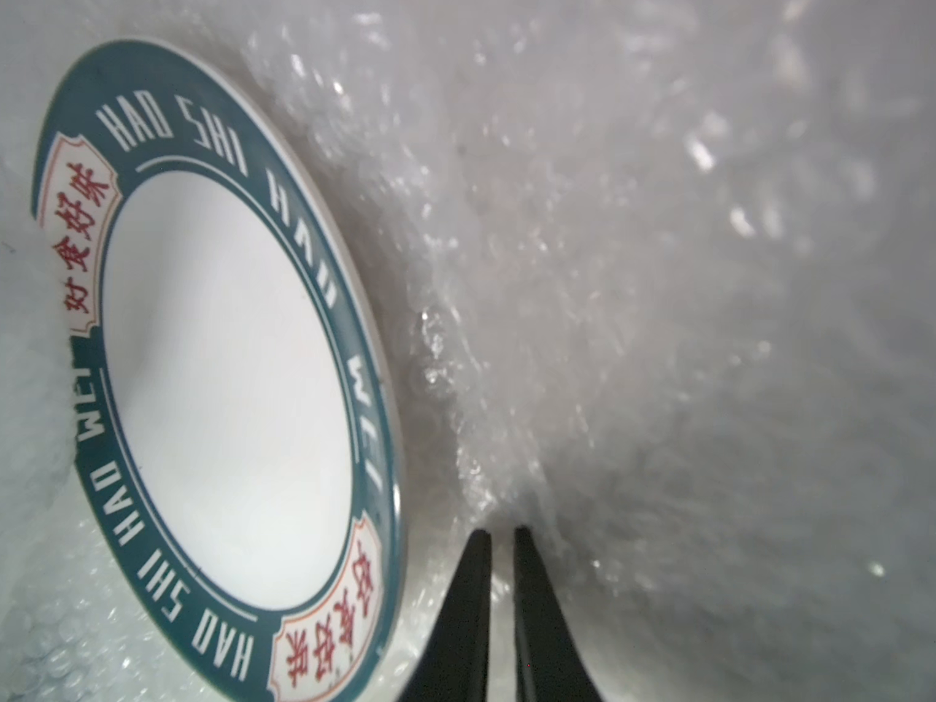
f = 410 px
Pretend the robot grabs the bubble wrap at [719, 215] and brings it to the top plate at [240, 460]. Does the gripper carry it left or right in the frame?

left

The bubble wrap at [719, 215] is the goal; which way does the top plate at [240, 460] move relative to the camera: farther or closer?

closer

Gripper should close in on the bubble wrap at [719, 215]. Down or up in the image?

up

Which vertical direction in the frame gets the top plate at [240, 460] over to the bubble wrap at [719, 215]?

up

